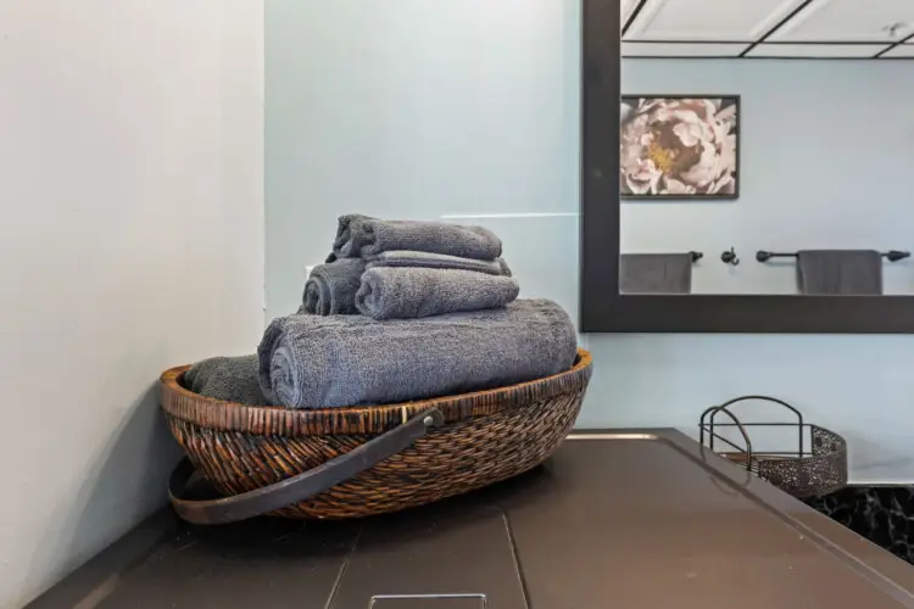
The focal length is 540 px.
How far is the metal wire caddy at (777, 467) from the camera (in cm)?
79.9
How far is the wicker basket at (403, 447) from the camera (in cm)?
47.9
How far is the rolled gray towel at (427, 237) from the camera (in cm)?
61.5
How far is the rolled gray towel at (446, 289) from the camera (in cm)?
55.4
